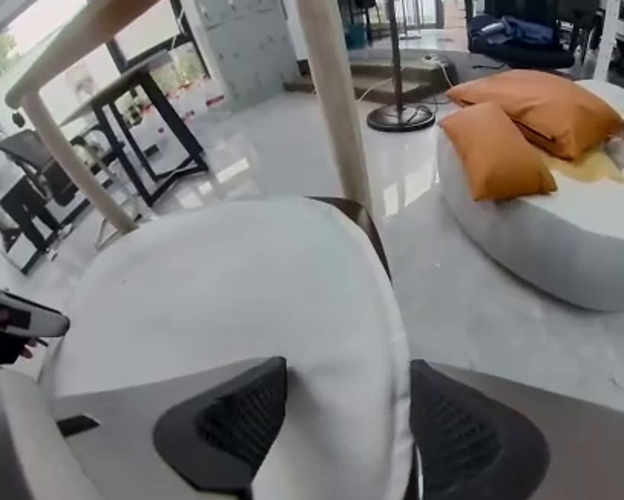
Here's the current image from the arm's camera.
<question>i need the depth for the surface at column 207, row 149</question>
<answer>1.92 m</answer>
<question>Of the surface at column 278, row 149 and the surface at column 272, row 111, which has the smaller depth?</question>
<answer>The surface at column 278, row 149</answer>
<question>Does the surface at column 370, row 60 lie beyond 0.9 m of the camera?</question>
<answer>Yep</answer>
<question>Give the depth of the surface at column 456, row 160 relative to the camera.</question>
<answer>0.56 m</answer>
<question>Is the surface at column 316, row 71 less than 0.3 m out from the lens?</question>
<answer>Yep</answer>
